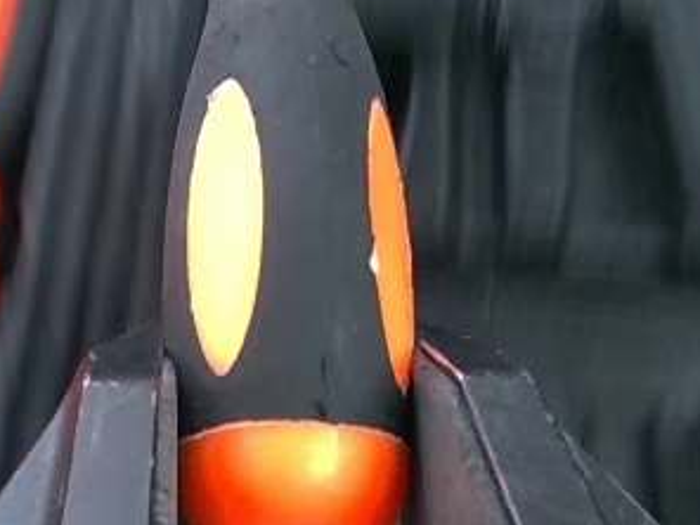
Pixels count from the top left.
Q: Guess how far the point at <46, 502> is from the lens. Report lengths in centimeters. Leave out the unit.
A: 6.6
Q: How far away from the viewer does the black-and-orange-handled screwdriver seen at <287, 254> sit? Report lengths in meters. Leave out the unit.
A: 0.086
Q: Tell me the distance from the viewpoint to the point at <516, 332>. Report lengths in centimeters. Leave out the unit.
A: 13.2
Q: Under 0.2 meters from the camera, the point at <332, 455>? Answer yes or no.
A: yes
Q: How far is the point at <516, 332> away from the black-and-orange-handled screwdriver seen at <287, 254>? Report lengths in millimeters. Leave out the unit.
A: 55
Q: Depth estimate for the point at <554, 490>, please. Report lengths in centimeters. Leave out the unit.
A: 7.1
